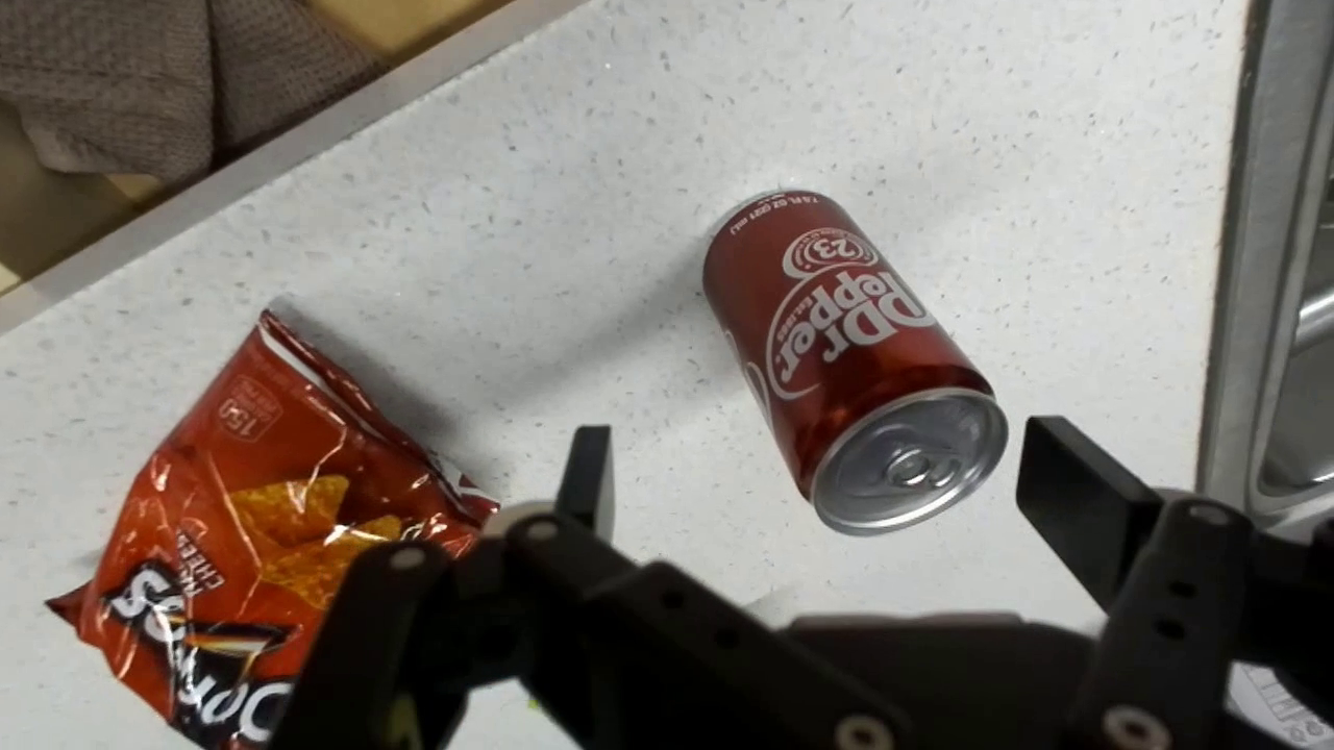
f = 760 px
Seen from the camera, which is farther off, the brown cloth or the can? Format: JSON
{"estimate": "brown cloth"}
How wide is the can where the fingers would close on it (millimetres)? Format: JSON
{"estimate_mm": 52}
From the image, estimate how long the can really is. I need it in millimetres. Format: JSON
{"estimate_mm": 111}
